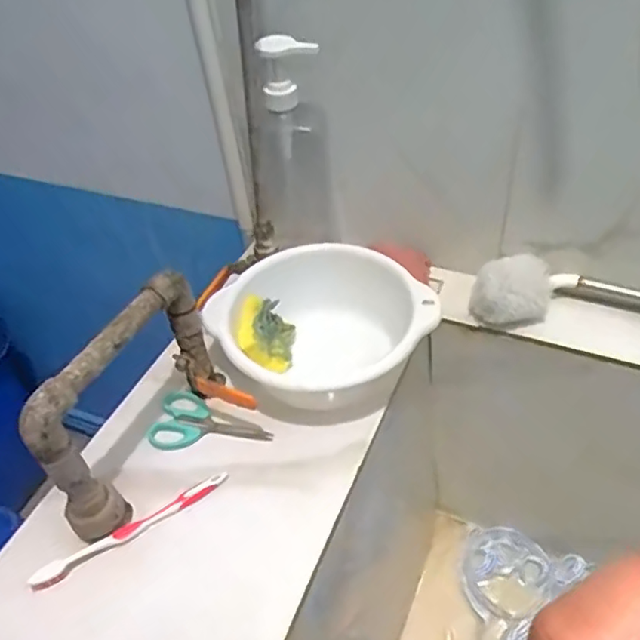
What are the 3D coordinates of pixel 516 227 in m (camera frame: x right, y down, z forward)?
(0.218, -0.102, 0.667)

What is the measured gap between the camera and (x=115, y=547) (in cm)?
52.6

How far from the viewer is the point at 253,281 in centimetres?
65.2

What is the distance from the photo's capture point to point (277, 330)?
67.1cm

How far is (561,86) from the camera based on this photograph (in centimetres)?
55.4

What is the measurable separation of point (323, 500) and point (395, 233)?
13.43 inches

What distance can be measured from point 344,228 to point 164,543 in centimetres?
41.1

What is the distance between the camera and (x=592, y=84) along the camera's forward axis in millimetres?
541

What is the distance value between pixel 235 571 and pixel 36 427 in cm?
20.6

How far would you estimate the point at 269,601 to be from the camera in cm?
49.0

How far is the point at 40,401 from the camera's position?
429 millimetres

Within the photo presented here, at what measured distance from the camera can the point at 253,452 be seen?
589 mm

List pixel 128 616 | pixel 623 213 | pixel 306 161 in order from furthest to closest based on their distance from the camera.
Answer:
pixel 306 161 > pixel 623 213 > pixel 128 616

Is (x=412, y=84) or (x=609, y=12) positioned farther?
(x=412, y=84)

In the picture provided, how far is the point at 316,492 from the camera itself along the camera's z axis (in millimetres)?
547

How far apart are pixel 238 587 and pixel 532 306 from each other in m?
0.402

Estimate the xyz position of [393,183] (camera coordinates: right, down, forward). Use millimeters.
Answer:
(87, -160, 707)

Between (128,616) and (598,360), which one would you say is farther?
(598,360)

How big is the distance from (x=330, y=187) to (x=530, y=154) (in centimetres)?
22.6

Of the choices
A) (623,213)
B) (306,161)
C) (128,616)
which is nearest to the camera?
(128,616)

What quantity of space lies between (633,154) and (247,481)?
1.564 feet

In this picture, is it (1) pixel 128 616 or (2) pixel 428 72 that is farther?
(2) pixel 428 72

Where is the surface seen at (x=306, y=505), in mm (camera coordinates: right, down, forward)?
(-13, 167, 542)
